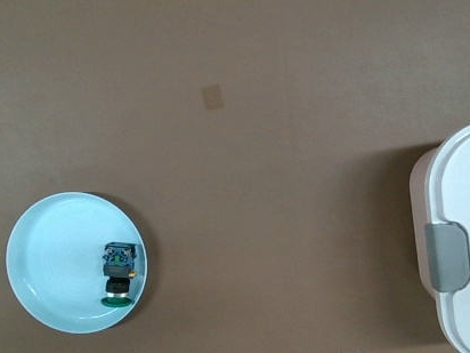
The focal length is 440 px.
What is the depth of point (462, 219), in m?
0.400
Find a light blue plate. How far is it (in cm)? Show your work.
Location: (58, 238)
Edges: (77, 192), (77, 333)
Size in pixels = 333 - 192 = 141 px
Real size ≈ 18.4 cm
Distance = focal length * real size / size in pixels = 440 * 18.4 / 141 = 57.4 cm
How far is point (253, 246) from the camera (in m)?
0.569
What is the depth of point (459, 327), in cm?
40.8
